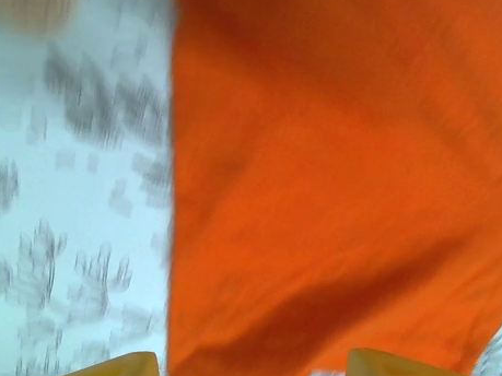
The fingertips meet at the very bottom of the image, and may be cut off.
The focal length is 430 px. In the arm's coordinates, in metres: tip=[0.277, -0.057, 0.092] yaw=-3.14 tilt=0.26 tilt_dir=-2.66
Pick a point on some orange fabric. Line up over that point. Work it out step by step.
Orange fabric: at (381, 116)
Where the gripper would land: (205, 236)
Error right in the image ≈ 0.067 m
Error up in the image ≈ 0.045 m
Image right, in the arm's axes = (cos(yaw), sin(yaw)) = (cos(-3.14), sin(-3.14)) = (-1.000, -0.002)
Image up, in the arm's axes = (-sin(yaw), cos(yaw)) = (0.002, -1.000)
Move = error right × image right + error up × image up = 0.067 × (-1.000, -0.002) + 0.045 × (0.002, -1.000) = (-0.067, -0.045) m
Target = tip + move = (0.277, -0.057) + (-0.067, -0.045) = (0.210, -0.102) m
Distance to move = √((-0.067)² + (-0.045)²) = 0.081 m
Lined up to begin with (within 0.02 m)? 0.081 ≥ 0.02, so no
